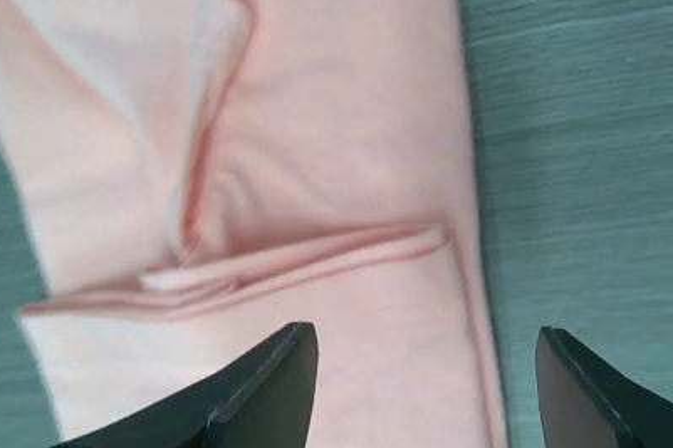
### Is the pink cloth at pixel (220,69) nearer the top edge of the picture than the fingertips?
yes

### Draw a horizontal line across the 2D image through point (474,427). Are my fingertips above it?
yes

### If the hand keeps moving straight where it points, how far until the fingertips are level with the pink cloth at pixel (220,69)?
approximately 14.0 centimeters

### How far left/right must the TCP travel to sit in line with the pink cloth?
8.1 centimeters to the left

